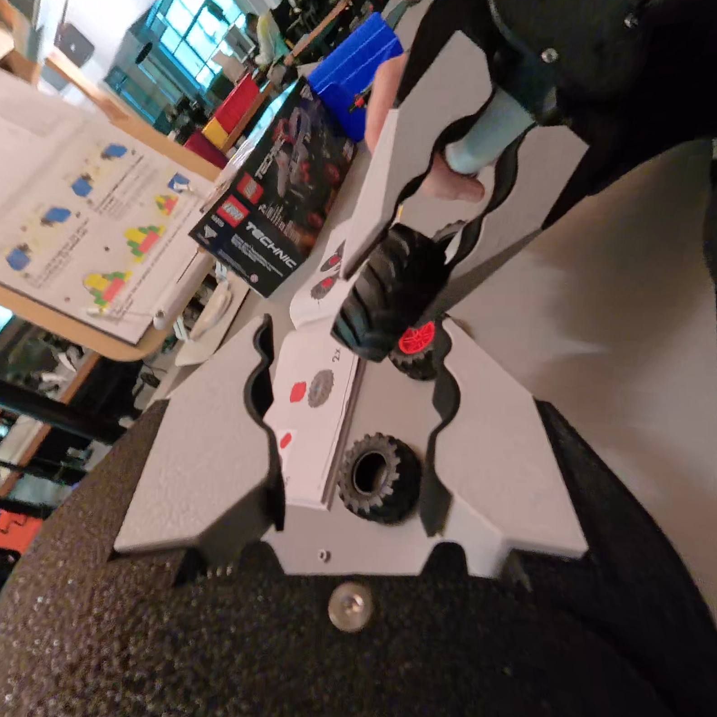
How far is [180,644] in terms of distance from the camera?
0.05 metres

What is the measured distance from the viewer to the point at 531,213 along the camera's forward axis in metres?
0.14

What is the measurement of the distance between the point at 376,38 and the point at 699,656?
900 mm

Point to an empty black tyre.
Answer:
(378, 484)

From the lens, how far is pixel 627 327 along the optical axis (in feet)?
0.67

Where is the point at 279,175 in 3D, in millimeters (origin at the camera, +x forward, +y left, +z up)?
(515, 112, 262)

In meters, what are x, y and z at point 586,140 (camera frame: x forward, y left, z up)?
(0.149, -0.093, 0.089)

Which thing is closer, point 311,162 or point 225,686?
point 225,686

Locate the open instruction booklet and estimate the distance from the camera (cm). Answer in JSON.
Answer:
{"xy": [315, 415], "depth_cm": 33.5}

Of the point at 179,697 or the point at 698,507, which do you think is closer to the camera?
the point at 179,697

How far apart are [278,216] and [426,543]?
0.45 m

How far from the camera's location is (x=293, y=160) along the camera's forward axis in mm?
533

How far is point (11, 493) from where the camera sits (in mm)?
2624

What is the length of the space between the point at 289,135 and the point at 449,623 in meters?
0.62

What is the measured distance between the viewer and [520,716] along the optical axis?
1.63 inches

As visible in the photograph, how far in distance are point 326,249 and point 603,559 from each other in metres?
0.50

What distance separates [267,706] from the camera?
0.137 feet

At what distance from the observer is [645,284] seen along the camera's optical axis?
20.9 cm

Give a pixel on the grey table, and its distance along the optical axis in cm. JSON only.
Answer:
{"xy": [602, 297], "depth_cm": 22.2}

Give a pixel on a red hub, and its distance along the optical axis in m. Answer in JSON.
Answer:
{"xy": [416, 345], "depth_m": 0.274}

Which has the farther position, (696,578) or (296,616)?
(696,578)
